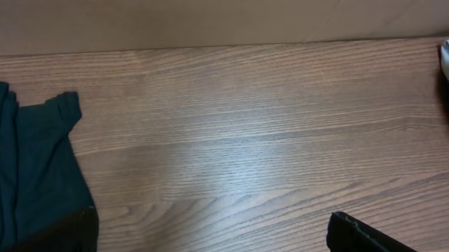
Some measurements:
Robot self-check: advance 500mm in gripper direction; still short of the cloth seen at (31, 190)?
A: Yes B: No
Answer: B
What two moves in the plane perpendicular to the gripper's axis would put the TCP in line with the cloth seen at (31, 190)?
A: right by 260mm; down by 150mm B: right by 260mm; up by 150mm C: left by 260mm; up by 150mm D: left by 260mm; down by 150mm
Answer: D
